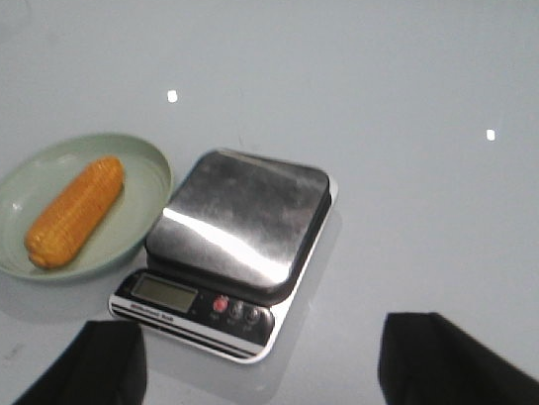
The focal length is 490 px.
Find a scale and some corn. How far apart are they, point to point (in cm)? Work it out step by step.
Scale: at (238, 219), depth ≈ 42.7 cm
Corn: at (75, 211), depth ≈ 45.8 cm
Offset in the image plane ≈ 15.4 cm
Depth offset = 45.8 - 42.7 = 3.1 cm
Distance = √(offset in the image plane² + depth offset²) = √(15.4² + 3.1²) = 15.7 cm
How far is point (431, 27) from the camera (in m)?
0.68
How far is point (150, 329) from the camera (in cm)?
38.3
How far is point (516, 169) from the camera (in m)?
0.48
